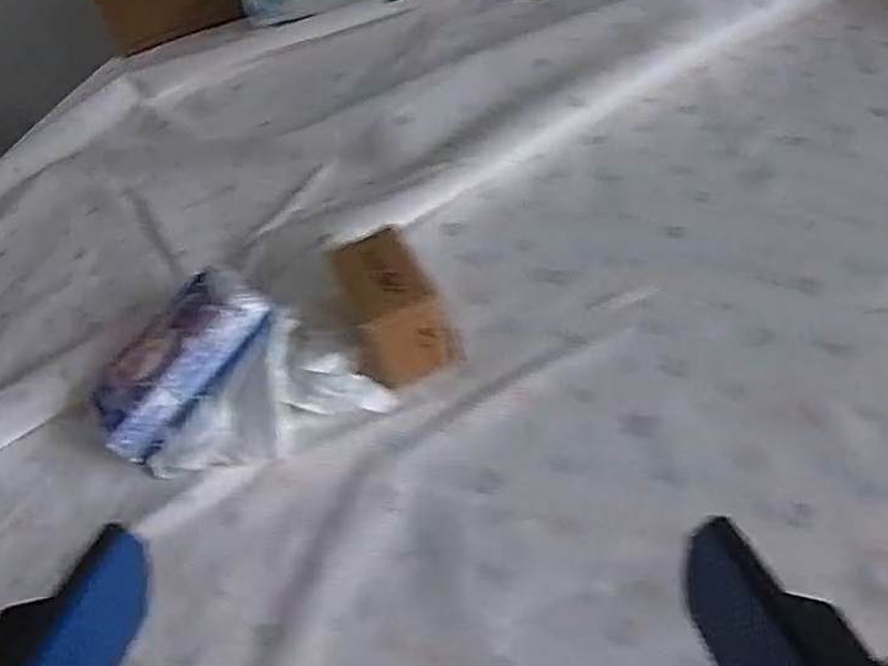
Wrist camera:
Compared with the right side of the image, does the left side show less or more of the pale patterned cloth @ x=659, y=213?
Answer: Less.
If this photo were printed and then turned round through a full circle, which side would the crumpled white wrapper be on, right or left?
Answer: Left.
